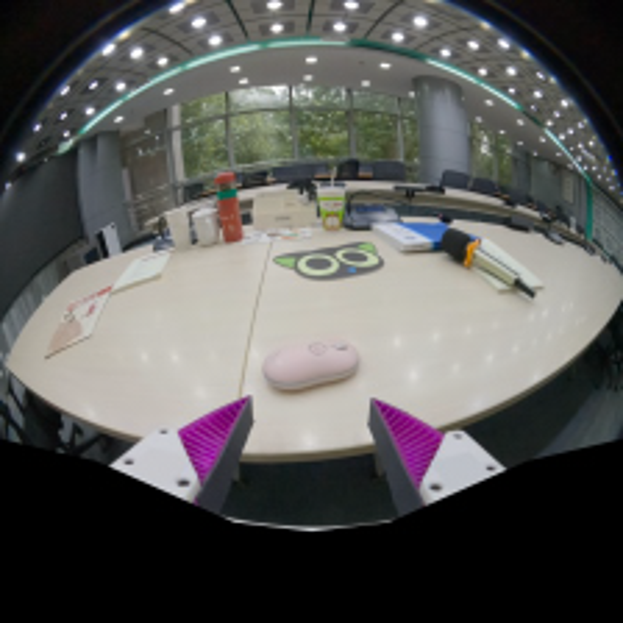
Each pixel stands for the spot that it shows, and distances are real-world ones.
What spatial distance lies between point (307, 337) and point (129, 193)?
6212 mm

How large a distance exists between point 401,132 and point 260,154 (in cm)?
337.9

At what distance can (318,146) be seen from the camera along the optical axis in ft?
14.66

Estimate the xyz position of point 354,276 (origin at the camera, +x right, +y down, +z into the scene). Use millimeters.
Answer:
(82, -66, 463)

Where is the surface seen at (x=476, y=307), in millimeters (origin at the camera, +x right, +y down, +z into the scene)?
(288, -6, 354)

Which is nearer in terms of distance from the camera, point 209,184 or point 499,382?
point 499,382

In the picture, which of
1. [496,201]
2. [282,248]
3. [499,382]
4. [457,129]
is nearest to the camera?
[499,382]

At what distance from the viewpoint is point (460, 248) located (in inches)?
18.42

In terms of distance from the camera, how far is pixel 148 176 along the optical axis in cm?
386.7

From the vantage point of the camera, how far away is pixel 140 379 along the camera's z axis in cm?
26.1

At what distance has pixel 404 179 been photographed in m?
2.90

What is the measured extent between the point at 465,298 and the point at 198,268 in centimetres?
59.7

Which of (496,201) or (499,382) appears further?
(496,201)

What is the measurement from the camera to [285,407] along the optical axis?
23.4 cm

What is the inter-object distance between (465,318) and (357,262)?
260 millimetres

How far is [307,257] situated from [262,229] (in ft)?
1.06

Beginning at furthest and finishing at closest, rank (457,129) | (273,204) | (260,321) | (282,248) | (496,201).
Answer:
(457,129) → (496,201) → (273,204) → (282,248) → (260,321)

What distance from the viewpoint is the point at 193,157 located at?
4.11 metres

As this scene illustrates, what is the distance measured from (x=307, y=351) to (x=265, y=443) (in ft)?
0.34

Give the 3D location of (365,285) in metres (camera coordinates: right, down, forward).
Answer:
(0.098, -0.047, 0.434)

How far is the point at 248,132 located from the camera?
160.33 inches

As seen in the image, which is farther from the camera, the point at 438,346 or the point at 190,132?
the point at 190,132

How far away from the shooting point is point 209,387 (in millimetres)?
255
